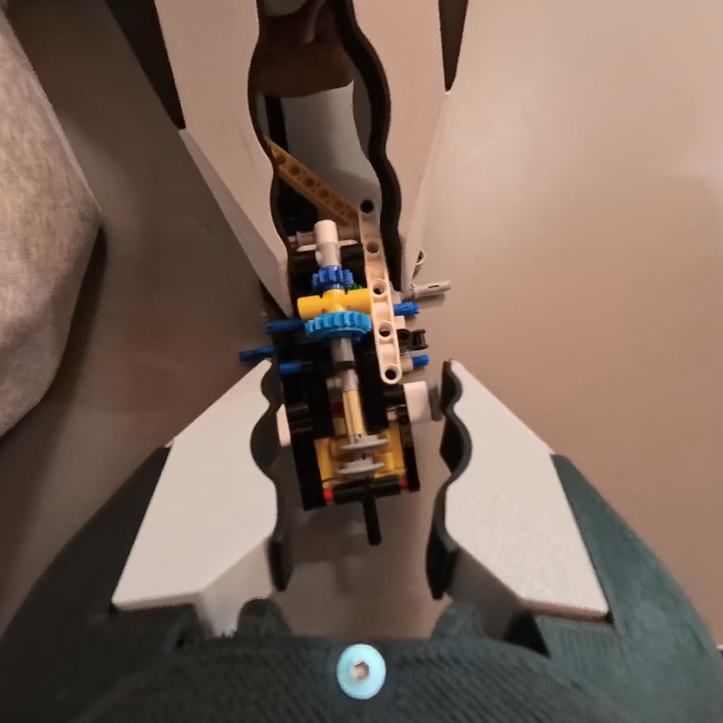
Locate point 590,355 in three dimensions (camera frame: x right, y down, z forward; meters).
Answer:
(0.107, -0.001, 0.186)

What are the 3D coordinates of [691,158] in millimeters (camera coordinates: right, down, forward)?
(164, -99, 207)

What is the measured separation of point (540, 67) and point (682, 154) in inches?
3.28

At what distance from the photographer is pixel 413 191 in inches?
5.40

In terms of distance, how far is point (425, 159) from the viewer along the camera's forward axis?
134 millimetres

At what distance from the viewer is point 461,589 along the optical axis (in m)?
0.07

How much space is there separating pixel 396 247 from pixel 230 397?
78 mm

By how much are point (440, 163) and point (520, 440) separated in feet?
0.53

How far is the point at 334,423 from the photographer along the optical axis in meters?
0.15

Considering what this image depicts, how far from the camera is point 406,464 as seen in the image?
0.14 metres

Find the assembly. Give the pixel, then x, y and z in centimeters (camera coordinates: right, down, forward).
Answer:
(351, 409), at (-0.3, 1.8, 13.9)

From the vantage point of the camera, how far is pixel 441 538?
0.07 metres

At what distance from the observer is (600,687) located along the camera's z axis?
48 millimetres

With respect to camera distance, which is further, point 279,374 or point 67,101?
point 67,101

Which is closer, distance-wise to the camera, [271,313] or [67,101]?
[271,313]

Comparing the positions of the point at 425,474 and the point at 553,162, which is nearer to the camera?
the point at 425,474

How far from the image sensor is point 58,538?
168mm

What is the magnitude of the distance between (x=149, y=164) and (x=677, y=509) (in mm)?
295
